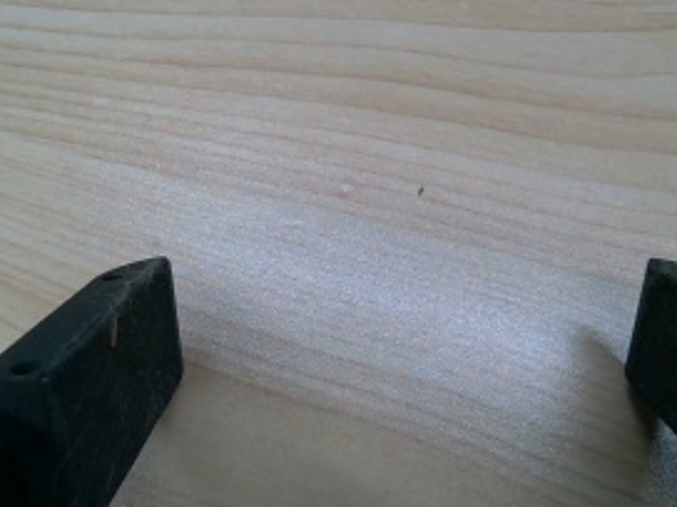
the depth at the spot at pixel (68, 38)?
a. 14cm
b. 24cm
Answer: a
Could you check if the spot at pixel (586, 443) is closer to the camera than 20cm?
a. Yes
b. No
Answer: a
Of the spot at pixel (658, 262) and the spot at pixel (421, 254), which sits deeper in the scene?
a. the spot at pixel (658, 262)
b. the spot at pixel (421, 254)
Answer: b
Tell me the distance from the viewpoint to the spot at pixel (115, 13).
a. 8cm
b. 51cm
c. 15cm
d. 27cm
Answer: c
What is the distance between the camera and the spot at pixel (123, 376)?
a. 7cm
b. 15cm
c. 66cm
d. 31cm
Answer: a
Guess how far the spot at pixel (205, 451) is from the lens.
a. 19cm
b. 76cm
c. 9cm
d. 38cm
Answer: c
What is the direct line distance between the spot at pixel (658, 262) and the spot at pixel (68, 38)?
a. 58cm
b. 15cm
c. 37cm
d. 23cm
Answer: b
